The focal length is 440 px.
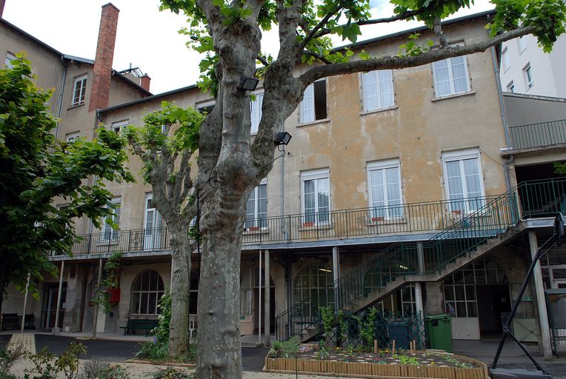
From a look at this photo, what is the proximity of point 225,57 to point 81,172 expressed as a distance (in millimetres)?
3211

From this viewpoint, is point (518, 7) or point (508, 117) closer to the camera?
point (518, 7)

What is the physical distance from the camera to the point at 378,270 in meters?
15.1

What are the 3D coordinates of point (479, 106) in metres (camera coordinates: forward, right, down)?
(14.38, 6.47, -2.74)

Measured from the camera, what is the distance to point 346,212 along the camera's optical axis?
15.0m

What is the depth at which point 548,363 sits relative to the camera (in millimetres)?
9992

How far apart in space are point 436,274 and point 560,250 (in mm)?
4958

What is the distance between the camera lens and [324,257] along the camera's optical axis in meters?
16.0

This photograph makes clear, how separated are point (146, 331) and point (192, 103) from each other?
10174mm

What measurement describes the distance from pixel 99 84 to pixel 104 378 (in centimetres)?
1950

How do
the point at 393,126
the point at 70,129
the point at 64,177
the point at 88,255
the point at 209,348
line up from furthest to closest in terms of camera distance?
the point at 70,129
the point at 88,255
the point at 393,126
the point at 64,177
the point at 209,348

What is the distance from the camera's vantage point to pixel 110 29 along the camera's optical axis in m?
23.6

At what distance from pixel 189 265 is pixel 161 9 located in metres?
6.19

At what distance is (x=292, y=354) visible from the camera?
32.4 ft

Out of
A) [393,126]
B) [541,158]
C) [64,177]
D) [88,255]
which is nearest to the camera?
[64,177]

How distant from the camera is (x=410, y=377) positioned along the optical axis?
324 inches

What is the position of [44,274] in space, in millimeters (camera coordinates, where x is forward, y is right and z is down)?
(22719, -12375, 4446)

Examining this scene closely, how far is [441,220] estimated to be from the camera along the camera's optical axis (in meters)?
13.8

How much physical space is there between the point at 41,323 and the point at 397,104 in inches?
801

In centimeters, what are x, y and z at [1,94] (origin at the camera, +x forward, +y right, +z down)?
(733, -472, -160)

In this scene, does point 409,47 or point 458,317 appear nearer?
point 409,47

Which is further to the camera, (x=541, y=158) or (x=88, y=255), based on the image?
(x=88, y=255)

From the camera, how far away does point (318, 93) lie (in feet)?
58.1
